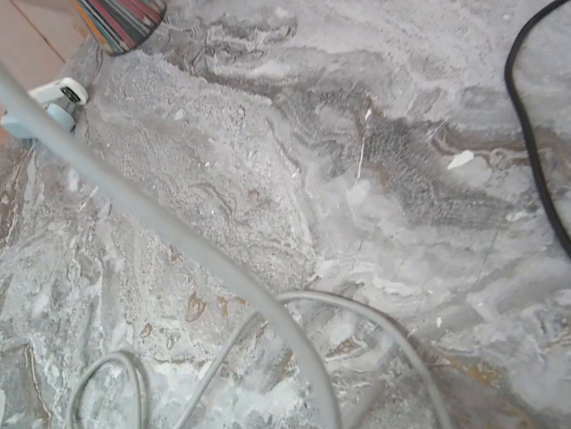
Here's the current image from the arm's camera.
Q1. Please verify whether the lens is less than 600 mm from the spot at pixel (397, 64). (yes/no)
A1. yes

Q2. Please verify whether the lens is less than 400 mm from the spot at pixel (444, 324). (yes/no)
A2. yes

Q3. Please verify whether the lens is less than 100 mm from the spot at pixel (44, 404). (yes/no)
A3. no

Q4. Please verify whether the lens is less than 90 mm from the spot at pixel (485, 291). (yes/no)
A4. no

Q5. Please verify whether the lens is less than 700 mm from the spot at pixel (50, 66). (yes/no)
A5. yes

